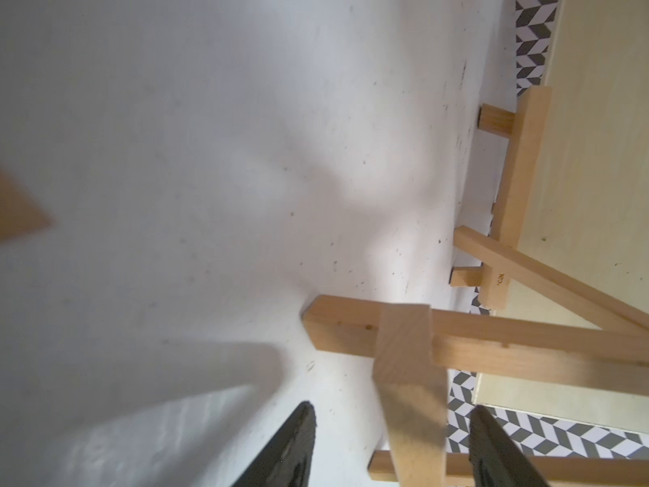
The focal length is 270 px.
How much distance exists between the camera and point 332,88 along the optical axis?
89mm

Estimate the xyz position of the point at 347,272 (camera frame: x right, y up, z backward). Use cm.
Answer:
(1.2, -1.2, -12.5)

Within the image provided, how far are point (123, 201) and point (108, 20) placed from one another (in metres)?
0.027

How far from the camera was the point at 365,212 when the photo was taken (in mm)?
123

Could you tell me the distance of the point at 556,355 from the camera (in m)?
0.087

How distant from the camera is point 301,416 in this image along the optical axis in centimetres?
8.9

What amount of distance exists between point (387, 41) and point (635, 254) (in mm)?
328

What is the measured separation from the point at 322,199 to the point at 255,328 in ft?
0.154

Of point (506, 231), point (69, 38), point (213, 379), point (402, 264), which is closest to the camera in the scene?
point (69, 38)

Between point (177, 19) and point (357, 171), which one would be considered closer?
point (177, 19)

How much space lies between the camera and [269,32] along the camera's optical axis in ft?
0.221

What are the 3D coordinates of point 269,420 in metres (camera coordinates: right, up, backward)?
(-0.021, -0.065, -0.109)

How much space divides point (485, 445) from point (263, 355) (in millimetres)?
75

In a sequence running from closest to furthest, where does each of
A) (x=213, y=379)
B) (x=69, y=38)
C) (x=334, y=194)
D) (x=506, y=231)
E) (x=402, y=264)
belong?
(x=69, y=38)
(x=213, y=379)
(x=334, y=194)
(x=402, y=264)
(x=506, y=231)

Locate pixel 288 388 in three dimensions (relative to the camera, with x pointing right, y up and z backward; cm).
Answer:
(-1.4, -5.6, -11.5)

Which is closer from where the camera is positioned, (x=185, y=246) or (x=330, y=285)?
(x=185, y=246)

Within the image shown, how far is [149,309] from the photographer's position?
62 mm

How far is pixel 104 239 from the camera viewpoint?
0.054 metres

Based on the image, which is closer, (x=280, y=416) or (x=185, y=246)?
(x=185, y=246)

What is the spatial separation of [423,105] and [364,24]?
2.69 inches

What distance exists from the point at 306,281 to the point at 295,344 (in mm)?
25

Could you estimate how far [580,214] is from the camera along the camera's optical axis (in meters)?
0.246

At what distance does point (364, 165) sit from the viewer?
11.4cm
